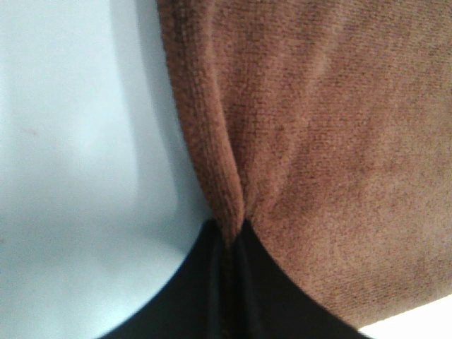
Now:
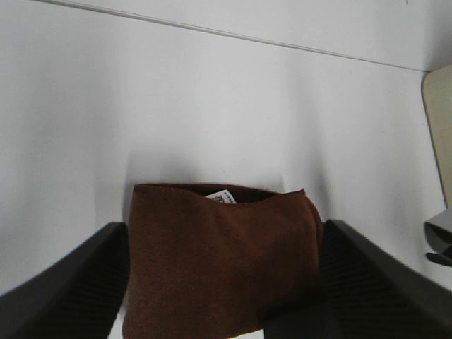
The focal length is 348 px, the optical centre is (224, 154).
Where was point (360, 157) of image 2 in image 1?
out of view
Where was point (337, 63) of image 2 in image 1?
out of view
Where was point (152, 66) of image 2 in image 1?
out of view
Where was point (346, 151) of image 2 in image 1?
out of view
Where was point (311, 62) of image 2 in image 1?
out of view
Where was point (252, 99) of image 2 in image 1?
out of view
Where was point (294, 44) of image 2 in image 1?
out of view
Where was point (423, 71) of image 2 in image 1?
out of view
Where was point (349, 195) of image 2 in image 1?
out of view
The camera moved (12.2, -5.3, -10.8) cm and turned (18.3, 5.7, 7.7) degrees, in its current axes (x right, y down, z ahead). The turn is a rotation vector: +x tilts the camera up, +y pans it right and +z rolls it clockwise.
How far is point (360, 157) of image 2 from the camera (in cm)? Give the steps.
Match in image 1: out of view, so can't triangulate
Depth ≈ 40.4 cm
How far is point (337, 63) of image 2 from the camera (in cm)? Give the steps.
Match in image 1: out of view, so can't triangulate
Depth ≈ 39.7 cm
